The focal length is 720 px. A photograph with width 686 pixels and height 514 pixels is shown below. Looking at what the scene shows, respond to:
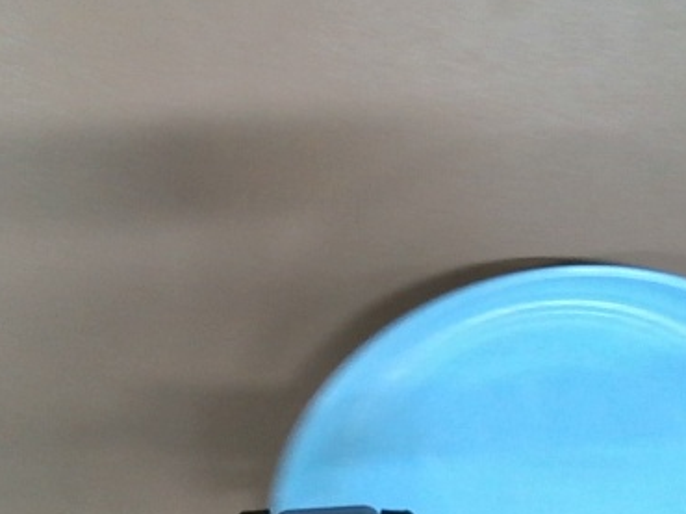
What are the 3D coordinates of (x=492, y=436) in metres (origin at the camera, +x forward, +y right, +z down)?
(0.245, 0.052, 0.063)

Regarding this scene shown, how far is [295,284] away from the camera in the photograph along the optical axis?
0.793 feet

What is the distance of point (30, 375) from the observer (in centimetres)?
25.6

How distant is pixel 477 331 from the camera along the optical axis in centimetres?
23.4

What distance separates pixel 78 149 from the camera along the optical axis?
0.24m

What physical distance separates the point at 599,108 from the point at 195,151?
0.13 m

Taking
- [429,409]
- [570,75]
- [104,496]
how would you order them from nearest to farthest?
[570,75]
[429,409]
[104,496]

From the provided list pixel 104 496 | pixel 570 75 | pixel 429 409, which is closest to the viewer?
pixel 570 75

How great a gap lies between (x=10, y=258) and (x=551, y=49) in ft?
0.62

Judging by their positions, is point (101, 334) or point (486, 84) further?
point (101, 334)

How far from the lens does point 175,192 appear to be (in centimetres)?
23.7

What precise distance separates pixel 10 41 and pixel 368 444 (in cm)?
17.4

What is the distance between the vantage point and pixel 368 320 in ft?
0.80

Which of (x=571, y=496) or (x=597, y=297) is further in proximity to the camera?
(x=571, y=496)

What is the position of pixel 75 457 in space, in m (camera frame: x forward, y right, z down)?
(0.263, -0.098, 0.074)

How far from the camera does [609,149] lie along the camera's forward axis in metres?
0.22

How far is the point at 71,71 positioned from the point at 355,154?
93 mm

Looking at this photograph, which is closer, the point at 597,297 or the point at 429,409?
the point at 597,297

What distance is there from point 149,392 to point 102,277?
0.04 m

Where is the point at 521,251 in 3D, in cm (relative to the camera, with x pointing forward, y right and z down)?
(23.3, 5.9, -0.2)

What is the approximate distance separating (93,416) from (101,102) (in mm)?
110

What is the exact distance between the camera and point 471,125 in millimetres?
225

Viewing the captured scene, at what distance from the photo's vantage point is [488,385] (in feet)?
0.79
